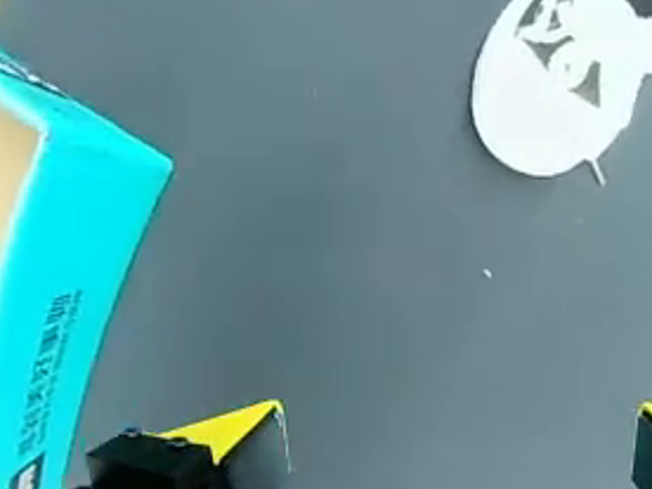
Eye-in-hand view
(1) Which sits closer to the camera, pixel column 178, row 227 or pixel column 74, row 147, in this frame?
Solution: Pixel column 74, row 147.
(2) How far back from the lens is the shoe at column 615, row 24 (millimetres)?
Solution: Roughly 213 mm.
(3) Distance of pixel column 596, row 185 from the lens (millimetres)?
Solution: Roughly 298 mm.
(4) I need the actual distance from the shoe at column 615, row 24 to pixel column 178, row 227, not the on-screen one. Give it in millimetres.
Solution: Roughly 295 mm.
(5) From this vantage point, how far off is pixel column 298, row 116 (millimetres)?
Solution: Roughly 317 mm.
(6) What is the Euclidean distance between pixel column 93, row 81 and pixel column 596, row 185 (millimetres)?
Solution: Roughly 369 mm.
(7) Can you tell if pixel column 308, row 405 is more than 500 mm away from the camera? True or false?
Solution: False.
